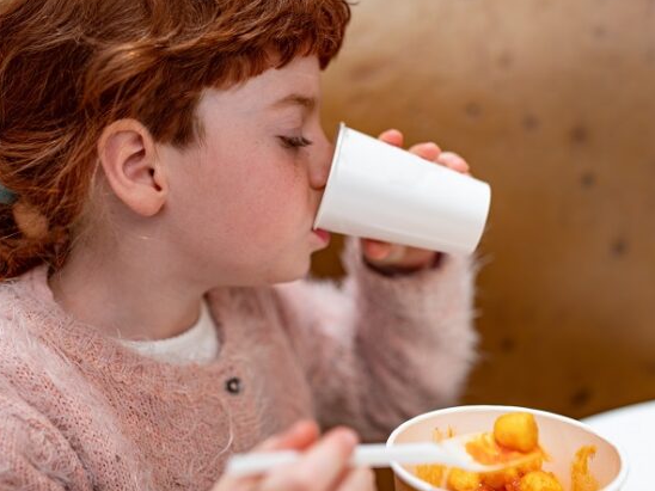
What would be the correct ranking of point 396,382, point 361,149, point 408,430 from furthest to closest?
1. point 396,382
2. point 361,149
3. point 408,430

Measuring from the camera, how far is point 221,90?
0.73 metres

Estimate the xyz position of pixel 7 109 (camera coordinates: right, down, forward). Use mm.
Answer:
(-297, -126, 749)

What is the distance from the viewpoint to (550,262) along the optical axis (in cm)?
113

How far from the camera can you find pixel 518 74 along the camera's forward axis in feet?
3.60

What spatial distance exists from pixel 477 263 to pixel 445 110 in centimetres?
22

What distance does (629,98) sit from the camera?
1067 millimetres

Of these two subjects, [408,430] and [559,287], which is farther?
[559,287]

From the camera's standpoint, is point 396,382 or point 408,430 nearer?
point 408,430

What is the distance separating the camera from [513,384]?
46.2 inches

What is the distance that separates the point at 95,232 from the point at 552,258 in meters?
0.64

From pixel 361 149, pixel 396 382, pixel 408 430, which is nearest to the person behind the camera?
pixel 408 430

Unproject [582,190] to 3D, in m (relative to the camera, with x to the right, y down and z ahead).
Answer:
(0.35, -0.07, 1.10)

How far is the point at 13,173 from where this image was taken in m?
0.75

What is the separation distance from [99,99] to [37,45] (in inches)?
3.0

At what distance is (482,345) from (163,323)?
52 centimetres

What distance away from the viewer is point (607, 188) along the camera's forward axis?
3.59 feet

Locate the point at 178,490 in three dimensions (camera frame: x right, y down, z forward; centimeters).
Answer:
(-14, 23, 77)

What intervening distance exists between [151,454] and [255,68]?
1.21 ft

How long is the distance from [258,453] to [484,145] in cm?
76

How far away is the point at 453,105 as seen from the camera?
1.12 metres

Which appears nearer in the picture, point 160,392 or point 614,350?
point 160,392

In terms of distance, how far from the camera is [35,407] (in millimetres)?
668
